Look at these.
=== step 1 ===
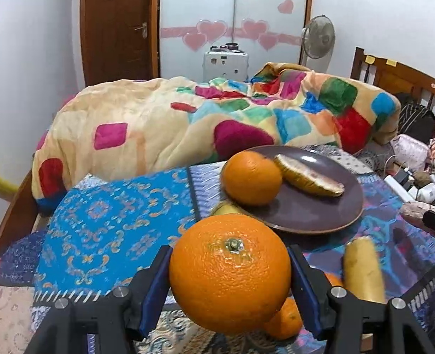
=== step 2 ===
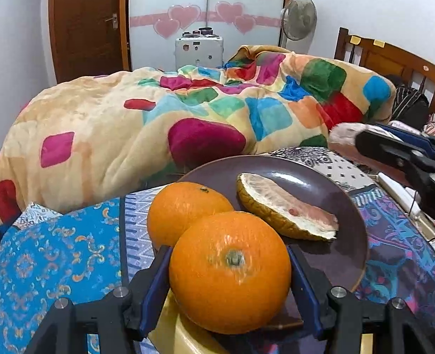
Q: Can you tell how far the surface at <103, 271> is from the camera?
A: Roughly 0.161 m.
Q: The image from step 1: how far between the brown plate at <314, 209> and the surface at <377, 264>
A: I get 0.109 m.
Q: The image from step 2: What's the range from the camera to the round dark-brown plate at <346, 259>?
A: Its depth is about 0.150 m.
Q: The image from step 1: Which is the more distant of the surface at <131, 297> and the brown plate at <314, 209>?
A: The brown plate at <314, 209>, it's more distant.
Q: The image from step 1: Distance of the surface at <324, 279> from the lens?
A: That's 0.074 m.
